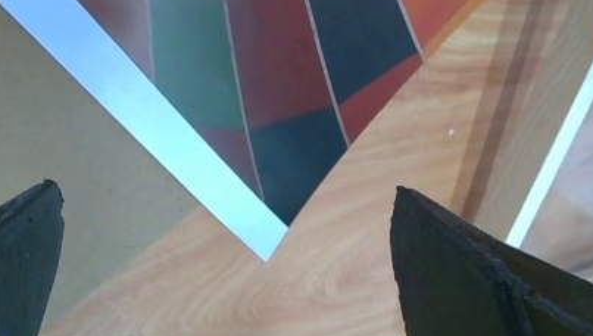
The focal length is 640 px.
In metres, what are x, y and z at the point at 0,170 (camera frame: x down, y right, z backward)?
(0.001, -0.090, -0.186)

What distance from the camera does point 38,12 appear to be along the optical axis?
0.170 meters

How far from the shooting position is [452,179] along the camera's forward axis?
33.1 centimetres

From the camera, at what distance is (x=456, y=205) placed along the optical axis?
1.136 feet

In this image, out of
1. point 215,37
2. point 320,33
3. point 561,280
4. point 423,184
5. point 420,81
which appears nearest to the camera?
point 561,280

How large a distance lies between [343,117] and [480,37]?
0.272 feet

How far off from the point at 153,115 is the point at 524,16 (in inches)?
7.44

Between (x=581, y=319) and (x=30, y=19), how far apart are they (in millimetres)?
152

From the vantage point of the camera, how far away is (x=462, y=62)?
29.3 centimetres

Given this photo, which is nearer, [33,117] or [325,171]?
[33,117]

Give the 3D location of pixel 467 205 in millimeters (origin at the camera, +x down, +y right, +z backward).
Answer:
(19, 90, -353)

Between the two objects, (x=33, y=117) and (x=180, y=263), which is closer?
(x=33, y=117)

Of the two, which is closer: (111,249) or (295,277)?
(111,249)

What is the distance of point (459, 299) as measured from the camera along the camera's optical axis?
0.362 ft

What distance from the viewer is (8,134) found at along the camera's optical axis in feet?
0.597

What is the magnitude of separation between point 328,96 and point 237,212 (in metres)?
0.057

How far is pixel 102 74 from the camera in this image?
189 mm

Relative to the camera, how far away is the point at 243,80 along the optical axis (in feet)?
0.724

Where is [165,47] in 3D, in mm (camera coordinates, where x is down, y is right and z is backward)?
(-38, -42, -198)

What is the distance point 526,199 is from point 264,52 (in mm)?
163

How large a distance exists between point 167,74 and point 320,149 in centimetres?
7.6

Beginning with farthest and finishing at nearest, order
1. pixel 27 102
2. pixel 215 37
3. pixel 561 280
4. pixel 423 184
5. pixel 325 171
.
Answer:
pixel 423 184 > pixel 325 171 > pixel 215 37 > pixel 27 102 > pixel 561 280

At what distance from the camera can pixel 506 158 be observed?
0.326 meters
